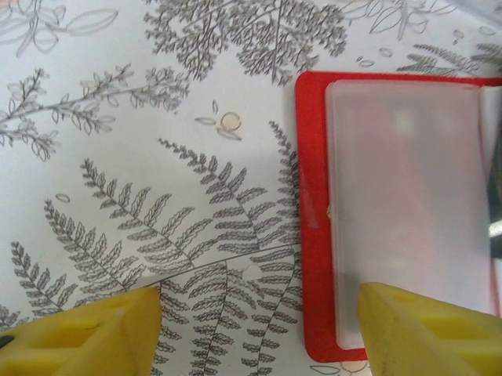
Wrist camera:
### by how far is the red card at pixel (x=319, y=328) above or below the gripper axis in the wrist cam image
Should be 0.9 inches down.

### How far left or right of the fingertips is the red card at pixel (x=319, y=328)?
From here, 0.9 inches right.

### How far should the end effector advance along its axis to be level with the red card at pixel (x=319, y=328)?
0.3 inches.

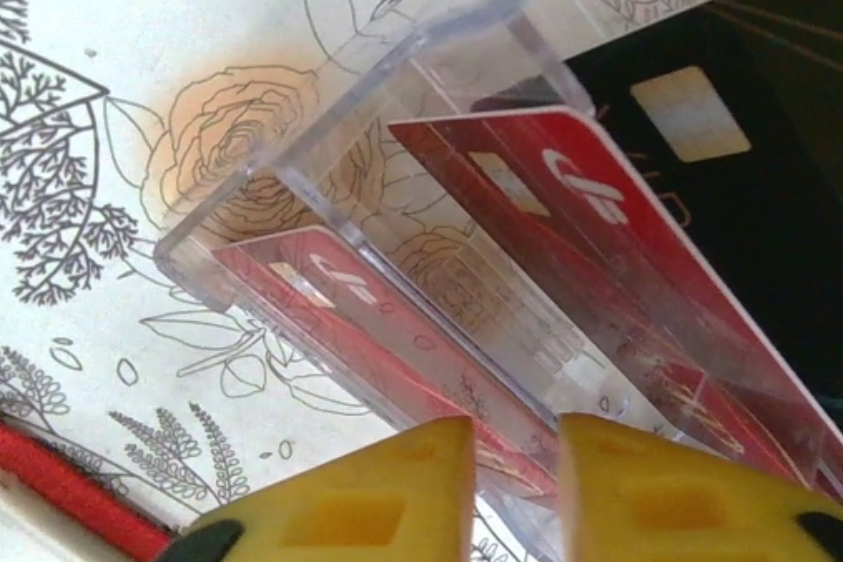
### by how far is the red credit card at pixel (x=542, y=177) above or below the gripper axis in the wrist cam image
Should be 1.7 inches up.

### How far left or right of the fingertips is the red credit card at pixel (x=542, y=177)?
From here, 0.1 inches right.

